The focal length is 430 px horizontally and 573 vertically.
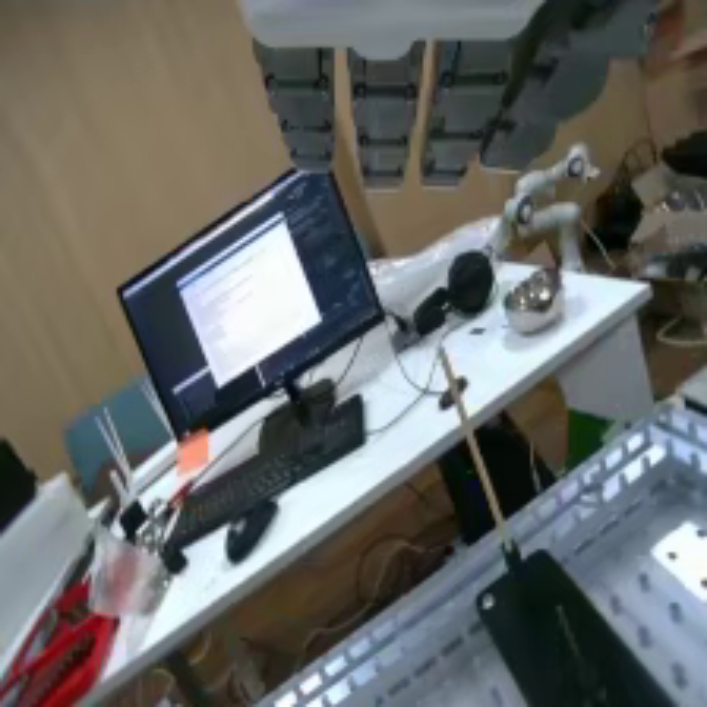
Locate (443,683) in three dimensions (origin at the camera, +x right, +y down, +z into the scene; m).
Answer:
(0.066, 0.192, 0.330)

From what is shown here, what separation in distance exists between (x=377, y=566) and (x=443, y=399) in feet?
3.606

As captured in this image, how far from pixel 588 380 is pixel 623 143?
2786mm

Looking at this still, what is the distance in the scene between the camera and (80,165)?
251.1 cm

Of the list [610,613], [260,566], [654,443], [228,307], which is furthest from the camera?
[228,307]

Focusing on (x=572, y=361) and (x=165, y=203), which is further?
(x=165, y=203)

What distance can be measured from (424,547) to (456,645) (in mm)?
1372

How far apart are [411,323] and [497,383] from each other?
0.391m

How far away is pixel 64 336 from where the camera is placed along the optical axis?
260.7 cm

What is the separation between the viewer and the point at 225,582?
69.6cm

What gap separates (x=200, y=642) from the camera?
1.885 metres

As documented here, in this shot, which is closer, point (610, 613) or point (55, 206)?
point (610, 613)

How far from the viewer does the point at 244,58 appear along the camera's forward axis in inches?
98.25

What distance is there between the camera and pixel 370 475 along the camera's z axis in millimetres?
721

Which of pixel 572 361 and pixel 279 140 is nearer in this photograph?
pixel 572 361

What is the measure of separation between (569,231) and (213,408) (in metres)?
2.285

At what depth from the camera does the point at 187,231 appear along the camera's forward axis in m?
2.646

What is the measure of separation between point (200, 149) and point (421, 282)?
6.544ft

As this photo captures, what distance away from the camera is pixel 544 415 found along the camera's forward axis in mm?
1830

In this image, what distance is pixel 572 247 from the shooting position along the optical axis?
256.8cm

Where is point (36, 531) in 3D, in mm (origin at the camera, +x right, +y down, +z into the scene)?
(-786, 332, 1048)

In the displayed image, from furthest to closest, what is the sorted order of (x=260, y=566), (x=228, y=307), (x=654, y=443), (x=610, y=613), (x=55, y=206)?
(x=55, y=206)
(x=228, y=307)
(x=260, y=566)
(x=654, y=443)
(x=610, y=613)

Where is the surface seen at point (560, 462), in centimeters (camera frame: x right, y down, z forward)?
(74.8, 30.9, 159.3)
